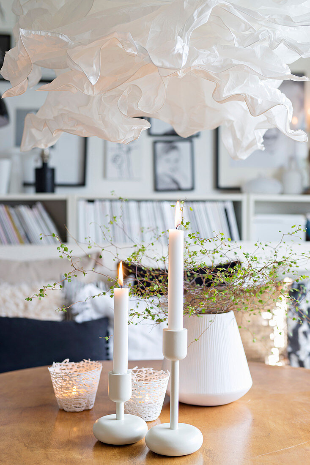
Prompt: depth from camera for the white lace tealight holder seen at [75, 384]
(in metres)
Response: 1.119 m

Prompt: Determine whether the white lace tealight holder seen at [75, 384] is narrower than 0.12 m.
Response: yes

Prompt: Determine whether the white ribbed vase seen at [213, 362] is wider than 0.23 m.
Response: no

